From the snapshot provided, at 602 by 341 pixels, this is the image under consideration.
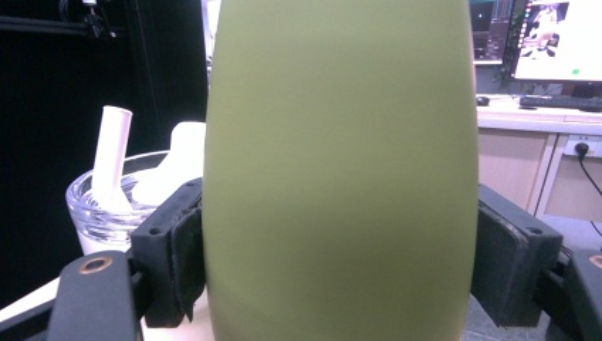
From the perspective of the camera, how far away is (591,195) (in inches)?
46.33

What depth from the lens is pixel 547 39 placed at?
4.454ft

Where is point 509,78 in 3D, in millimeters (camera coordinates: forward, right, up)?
(1486, 1012, 445)

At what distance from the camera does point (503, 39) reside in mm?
1452

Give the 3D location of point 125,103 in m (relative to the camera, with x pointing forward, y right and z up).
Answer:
(1.366, -0.778, 0.300)

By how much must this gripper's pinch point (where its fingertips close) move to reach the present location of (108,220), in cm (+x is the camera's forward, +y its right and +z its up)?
(3.2, -9.9, -1.7)

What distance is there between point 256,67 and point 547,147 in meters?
1.477

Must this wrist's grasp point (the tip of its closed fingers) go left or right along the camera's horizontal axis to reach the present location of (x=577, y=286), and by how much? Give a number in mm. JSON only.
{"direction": "right", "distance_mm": 43}

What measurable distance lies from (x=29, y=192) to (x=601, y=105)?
7.102 feet

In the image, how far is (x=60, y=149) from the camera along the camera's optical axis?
115.4 centimetres

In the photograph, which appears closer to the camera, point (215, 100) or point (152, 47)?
point (215, 100)

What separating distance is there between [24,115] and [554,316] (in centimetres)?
139.9

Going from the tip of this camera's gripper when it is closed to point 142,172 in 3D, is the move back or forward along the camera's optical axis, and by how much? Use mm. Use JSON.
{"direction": "forward", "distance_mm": 87}

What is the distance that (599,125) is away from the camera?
3.519 feet

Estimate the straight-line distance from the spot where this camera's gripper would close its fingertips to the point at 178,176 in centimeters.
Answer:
11.4

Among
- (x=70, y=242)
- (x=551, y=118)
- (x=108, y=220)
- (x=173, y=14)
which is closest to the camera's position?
(x=108, y=220)

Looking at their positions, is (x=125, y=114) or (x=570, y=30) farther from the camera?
(x=570, y=30)

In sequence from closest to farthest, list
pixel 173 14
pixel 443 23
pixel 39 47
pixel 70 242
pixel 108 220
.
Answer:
pixel 443 23, pixel 108 220, pixel 39 47, pixel 70 242, pixel 173 14

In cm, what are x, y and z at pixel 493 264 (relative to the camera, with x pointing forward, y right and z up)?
(7.4, 4.7, -2.3)

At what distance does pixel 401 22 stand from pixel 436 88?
0.52 inches

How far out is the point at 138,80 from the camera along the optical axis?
134.5 cm

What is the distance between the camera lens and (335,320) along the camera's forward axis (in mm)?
62

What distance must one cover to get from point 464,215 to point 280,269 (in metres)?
0.038

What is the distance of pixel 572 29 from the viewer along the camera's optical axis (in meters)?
1.305

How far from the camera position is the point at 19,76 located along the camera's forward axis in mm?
1004

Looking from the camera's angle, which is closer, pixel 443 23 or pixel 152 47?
pixel 443 23

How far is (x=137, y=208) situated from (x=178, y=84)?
4.817ft
